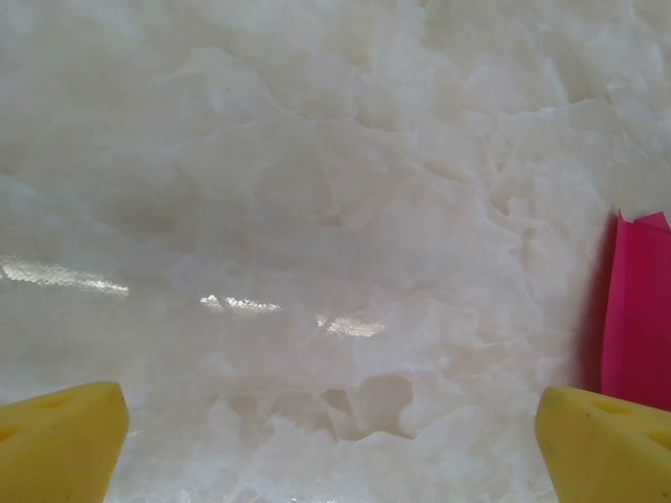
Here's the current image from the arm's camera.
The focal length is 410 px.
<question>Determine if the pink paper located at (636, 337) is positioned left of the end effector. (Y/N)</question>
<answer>N</answer>
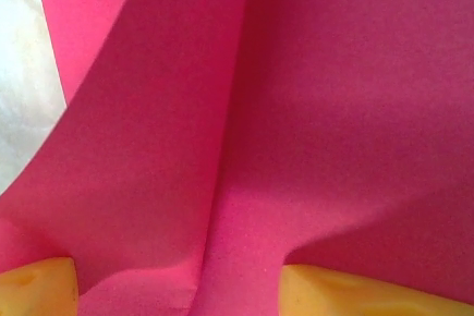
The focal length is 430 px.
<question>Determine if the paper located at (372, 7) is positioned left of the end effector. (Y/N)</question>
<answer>N</answer>
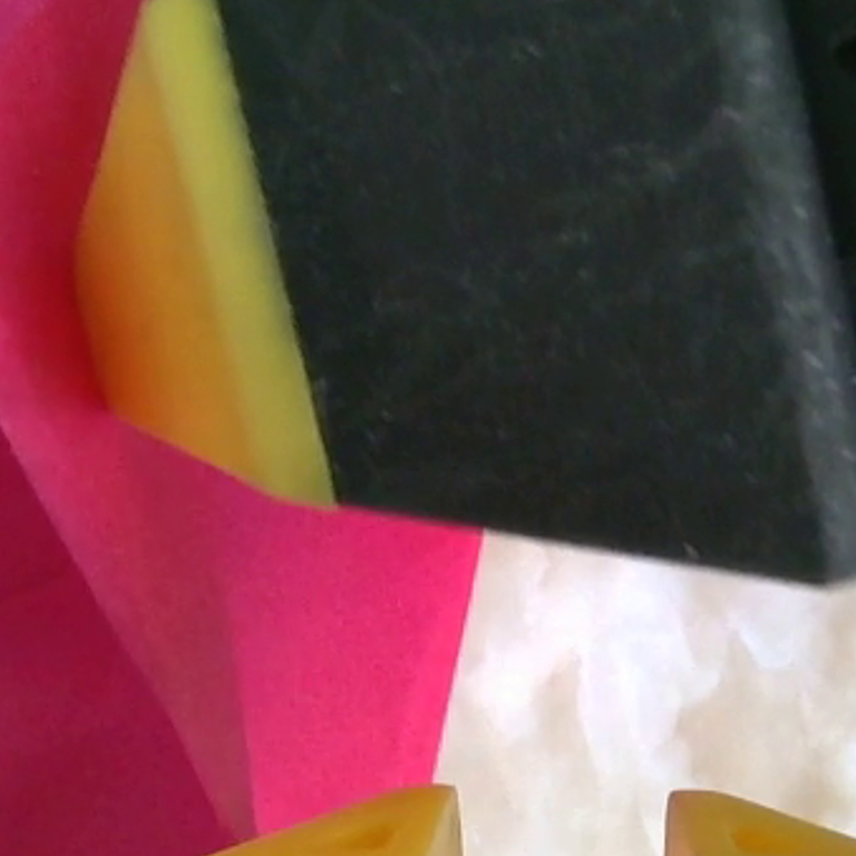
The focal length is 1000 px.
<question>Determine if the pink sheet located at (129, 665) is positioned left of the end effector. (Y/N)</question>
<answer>Y</answer>
